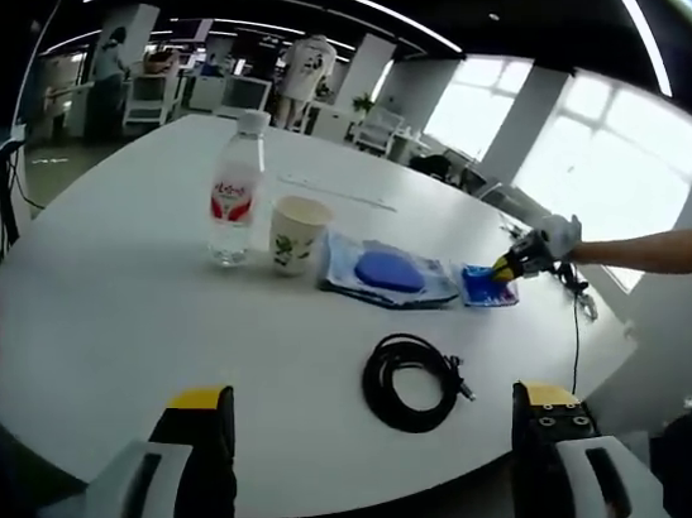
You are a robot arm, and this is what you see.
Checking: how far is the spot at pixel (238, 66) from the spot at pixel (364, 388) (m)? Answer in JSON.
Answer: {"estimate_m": 3.57}
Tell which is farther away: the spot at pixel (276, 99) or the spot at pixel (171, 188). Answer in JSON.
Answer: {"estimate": "spot at pixel (276, 99)"}
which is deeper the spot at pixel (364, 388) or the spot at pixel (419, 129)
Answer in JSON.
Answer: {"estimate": "spot at pixel (419, 129)"}
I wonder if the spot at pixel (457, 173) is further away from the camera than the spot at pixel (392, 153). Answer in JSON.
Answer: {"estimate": false}
